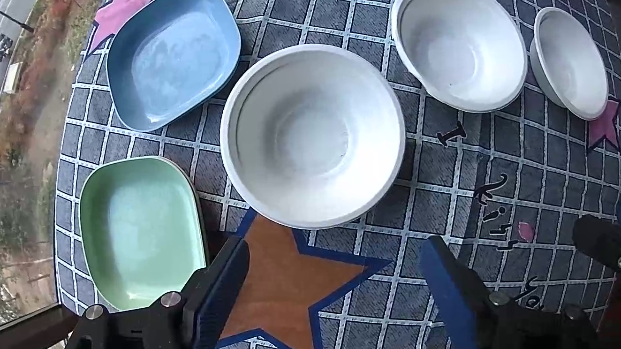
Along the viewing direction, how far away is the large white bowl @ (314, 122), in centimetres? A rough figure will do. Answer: Approximately 24 centimetres
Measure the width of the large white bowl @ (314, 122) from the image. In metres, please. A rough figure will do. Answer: Approximately 0.13 metres
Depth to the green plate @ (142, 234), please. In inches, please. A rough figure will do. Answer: Approximately 9 inches
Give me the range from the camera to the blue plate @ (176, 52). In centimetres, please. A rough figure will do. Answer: Approximately 24 centimetres
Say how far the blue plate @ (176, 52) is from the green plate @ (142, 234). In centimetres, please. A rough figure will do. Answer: Approximately 18 centimetres
